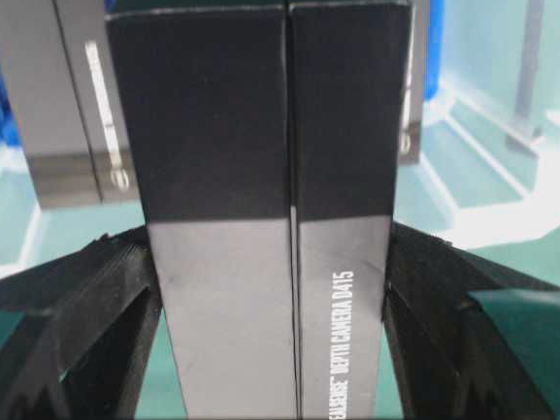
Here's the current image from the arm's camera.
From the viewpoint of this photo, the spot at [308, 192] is 126 millimetres away.
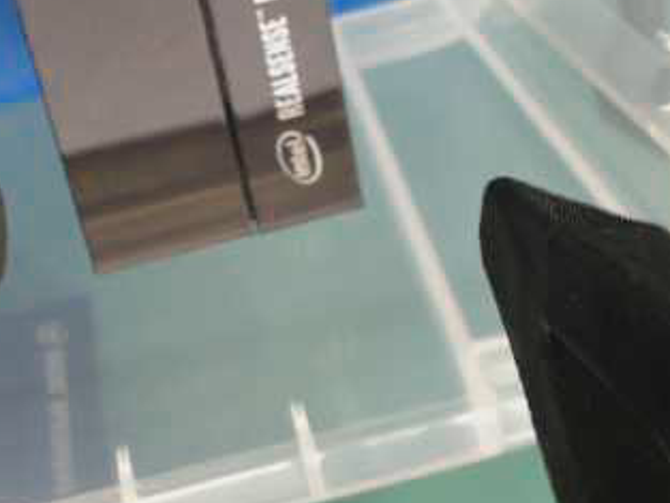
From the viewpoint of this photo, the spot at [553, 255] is 140 millimetres away.
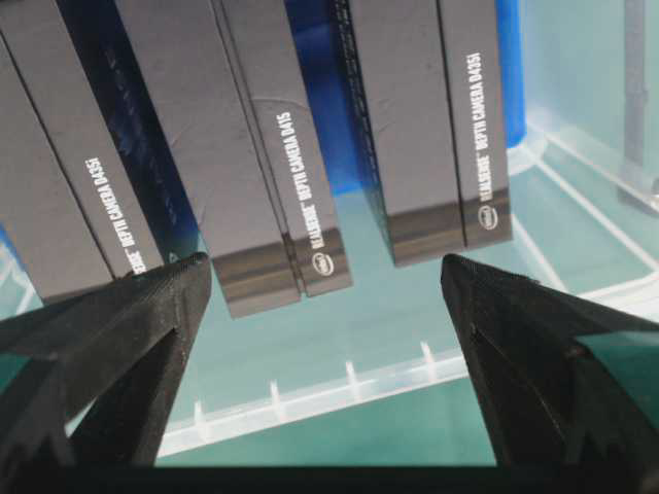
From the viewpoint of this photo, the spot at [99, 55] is 251 millimetres away.
